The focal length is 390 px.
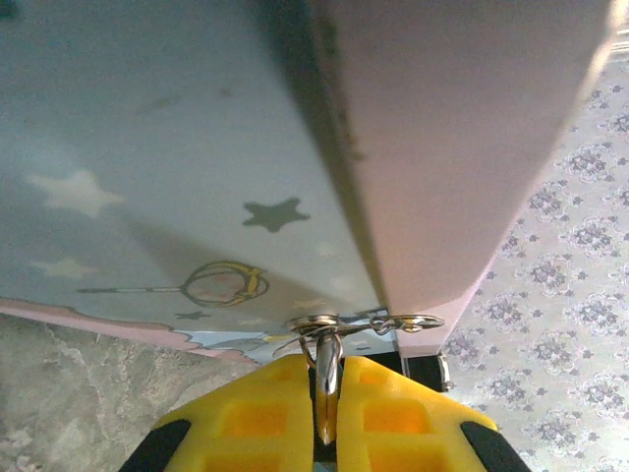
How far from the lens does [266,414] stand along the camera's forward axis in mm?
70

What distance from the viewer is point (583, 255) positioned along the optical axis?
584 millimetres

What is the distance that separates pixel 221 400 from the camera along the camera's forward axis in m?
0.070

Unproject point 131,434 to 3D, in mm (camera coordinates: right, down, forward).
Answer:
(-57, 60, 116)

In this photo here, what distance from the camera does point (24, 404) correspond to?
0.277ft

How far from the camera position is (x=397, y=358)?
0.198 m

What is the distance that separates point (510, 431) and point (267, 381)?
0.638m

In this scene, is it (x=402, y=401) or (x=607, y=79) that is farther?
(x=607, y=79)

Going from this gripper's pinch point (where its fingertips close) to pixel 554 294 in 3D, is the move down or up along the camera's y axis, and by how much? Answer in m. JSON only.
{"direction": "down", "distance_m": 0.054}

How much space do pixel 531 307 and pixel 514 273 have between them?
2.20 inches

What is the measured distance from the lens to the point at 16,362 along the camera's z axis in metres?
0.083

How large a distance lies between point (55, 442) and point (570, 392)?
0.668m

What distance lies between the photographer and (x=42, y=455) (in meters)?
0.089

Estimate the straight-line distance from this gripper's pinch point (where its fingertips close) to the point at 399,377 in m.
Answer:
0.022

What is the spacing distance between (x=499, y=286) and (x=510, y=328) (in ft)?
0.217

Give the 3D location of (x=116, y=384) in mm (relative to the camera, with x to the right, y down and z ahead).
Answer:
(-59, 43, 111)

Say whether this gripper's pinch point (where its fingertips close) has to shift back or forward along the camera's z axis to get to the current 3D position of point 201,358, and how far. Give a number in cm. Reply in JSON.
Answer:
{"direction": "forward", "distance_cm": 6.4}

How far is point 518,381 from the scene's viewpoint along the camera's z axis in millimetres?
582

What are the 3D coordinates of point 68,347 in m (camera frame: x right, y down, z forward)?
(-0.063, 0.028, 0.095)

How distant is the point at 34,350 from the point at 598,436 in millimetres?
708

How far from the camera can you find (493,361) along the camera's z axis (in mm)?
593

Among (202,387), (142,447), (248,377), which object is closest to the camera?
(142,447)

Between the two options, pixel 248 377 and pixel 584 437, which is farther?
pixel 584 437

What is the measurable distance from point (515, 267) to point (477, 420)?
1.999ft

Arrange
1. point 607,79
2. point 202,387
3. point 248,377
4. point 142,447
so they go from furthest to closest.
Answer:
point 607,79 → point 202,387 → point 248,377 → point 142,447

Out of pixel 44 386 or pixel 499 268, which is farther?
pixel 499 268

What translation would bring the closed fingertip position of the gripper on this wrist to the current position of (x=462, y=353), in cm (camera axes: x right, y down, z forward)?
(22.4, 14.9, 51.2)
